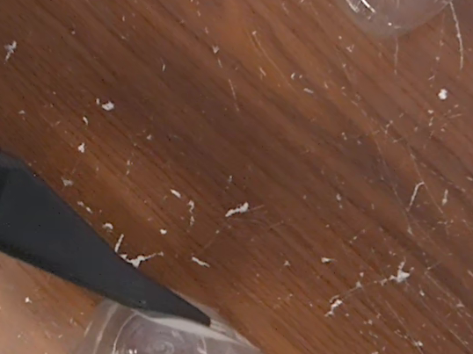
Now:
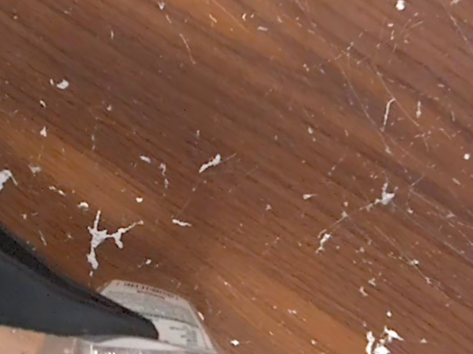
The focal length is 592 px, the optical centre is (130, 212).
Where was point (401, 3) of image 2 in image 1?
[443, 93]
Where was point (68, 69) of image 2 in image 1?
[115, 92]
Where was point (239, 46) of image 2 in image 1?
[283, 103]
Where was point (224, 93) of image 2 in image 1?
[262, 145]
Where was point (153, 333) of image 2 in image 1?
moved
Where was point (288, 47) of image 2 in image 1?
[330, 114]
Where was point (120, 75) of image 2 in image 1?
[164, 107]
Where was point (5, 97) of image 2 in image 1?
[50, 106]
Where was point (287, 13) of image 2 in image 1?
[334, 81]
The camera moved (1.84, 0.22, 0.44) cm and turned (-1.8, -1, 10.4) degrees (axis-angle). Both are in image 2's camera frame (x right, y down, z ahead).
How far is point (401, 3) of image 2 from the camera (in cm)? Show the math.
Match in image 1: (443, 93)
Lens distortion: small, but non-square pixels can throw off triangulation
Estimated depth ≈ 31.0 cm
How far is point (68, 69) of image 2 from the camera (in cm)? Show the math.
Match in image 1: (115, 92)
Lens distortion: small, but non-square pixels can throw off triangulation
Estimated depth ≈ 30.8 cm
